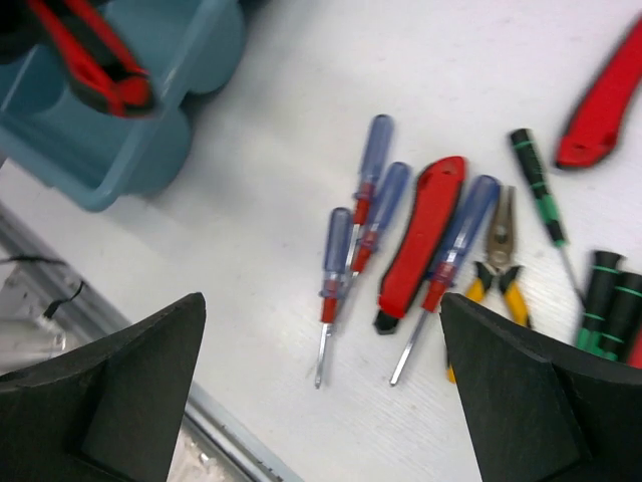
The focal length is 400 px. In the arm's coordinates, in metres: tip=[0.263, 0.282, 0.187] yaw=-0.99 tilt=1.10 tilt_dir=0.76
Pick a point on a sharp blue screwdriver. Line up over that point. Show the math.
Sharp blue screwdriver: pixel (377, 146)
Going straight down, the gripper lands at: (401, 321)
Error right in the picture ≈ -0.011 m
Error up in the picture ≈ 0.153 m
Picture right, in the arm's axes = (cos(yaw), sin(yaw)) = (cos(-0.99), sin(-0.99)) = (0.549, -0.836)
Picture up, in the arm's axes = (-sin(yaw), cos(yaw)) = (0.836, 0.549)
Move = error right × picture right + error up × picture up = -0.011 × (0.549, -0.836) + 0.153 × (0.836, 0.549) = (0.122, 0.093) m
New position = tip + move = (0.263, 0.282) + (0.122, 0.093) = (0.385, 0.375) m
Distance to move = √(0.122² + 0.093²) = 0.153 m
Lined up before moving (within 0.02 m)? 0.153 ≥ 0.02, so no
